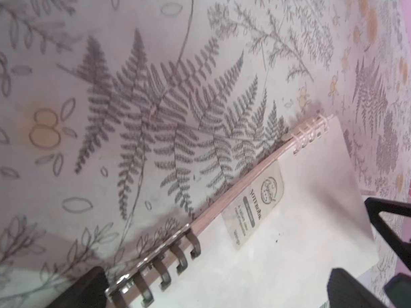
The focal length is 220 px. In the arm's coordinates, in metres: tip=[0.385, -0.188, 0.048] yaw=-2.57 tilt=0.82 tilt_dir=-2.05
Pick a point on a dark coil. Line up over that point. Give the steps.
Dark coil: pixel (164, 275)
Spot straight below the gripper: (182, 246)
Gap right in the image ≈ -0.011 m
Gap up in the image ≈ -0.011 m
Image right, in the arm's axes = (cos(yaw), sin(yaw)) = (cos(-2.57), sin(-2.57)) = (-0.841, -0.541)
Image up, in the arm's axes = (-sin(yaw), cos(yaw)) = (0.541, -0.841)
Move = gap right × image right + gap up × image up = -0.011 × (-0.841, -0.541) + (-0.011) × (0.541, -0.841) = (0.003, 0.015) m
New position = tip + move = (0.385, -0.188) + (0.003, 0.015) = (0.388, -0.173) m
Length of the move = √(0.003² + 0.015²) = 0.015 m
Lined up to begin with (within 0.02 m)? 0.015 < 0.02, so yes
